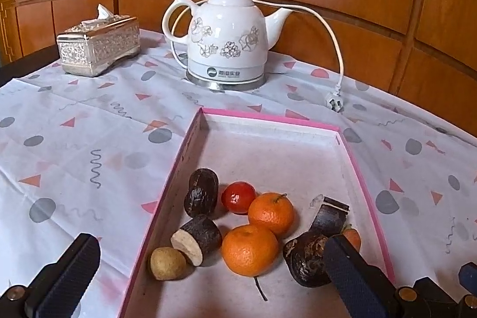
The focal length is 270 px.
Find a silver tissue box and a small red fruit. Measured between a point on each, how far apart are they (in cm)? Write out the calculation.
Silver tissue box: pixel (100, 46), depth ≈ 47.9 cm
Small red fruit: pixel (238, 197), depth ≈ 22.7 cm
Gap in the image plane ≈ 35.6 cm
Depth gap = 47.9 − 22.7 = 25.2 cm
Total distance = √(gap in the image plane² + depth gap²) = √(35.6² + 25.2²) = 43.6 cm
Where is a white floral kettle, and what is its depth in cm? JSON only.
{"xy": [229, 35], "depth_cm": 40.1}
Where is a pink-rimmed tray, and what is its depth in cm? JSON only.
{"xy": [170, 197], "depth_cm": 23.2}
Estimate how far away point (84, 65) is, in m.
0.49
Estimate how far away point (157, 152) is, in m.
0.31
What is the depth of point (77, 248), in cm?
8.8
